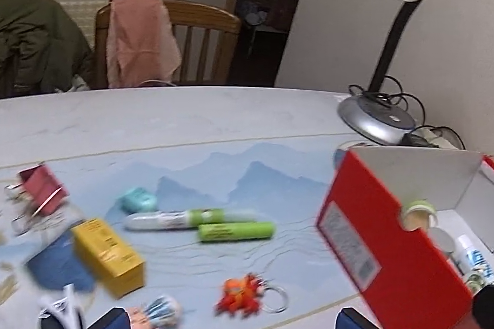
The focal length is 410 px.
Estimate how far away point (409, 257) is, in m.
0.337
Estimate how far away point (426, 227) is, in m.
0.446
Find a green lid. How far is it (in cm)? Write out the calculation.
Position in the image: (260, 229)
Endpoints: (198, 233), (274, 230)
Apparent span = √((274 - 198)² + (233 - 230)²) = 76 px
Physical span ≈ 8.3 cm
Depth = focal length · physical span / apparent span = 410 · 8.3 / 76 = 44.8 cm
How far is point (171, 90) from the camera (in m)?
0.668
